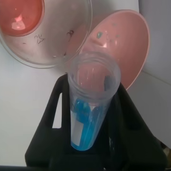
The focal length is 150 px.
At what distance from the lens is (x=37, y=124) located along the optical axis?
0.999ft

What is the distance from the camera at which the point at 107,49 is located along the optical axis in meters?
0.30

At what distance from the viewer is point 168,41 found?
1.049 feet

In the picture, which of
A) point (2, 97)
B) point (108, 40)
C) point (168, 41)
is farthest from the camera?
point (168, 41)

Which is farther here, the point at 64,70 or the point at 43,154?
the point at 64,70

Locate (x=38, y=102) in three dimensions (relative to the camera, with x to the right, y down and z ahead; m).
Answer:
(-0.087, 0.031, 0.279)

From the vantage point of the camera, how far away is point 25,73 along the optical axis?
23.7 cm

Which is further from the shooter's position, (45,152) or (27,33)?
(27,33)

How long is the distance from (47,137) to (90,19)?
8.68 inches

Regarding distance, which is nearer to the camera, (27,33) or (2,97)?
(27,33)

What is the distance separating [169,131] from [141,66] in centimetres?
35.2

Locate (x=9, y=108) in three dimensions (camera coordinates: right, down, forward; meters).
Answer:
(-0.127, 0.038, 0.249)

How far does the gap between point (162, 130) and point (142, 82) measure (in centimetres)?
21.0

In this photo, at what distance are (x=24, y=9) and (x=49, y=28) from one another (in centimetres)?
4.3

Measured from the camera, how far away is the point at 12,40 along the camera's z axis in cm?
20.3

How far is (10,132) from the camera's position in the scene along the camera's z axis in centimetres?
27.4

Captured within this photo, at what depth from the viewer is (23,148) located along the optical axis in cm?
31.3

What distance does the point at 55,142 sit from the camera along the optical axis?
7.2 cm

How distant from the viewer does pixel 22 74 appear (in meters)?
0.23

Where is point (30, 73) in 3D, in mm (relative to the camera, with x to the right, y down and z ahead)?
(-88, -19, 243)

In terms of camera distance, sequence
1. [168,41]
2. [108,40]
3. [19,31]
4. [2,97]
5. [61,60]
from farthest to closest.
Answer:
1. [168,41]
2. [108,40]
3. [61,60]
4. [2,97]
5. [19,31]

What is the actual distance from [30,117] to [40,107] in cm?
2.5

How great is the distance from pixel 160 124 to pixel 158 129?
1.42 inches
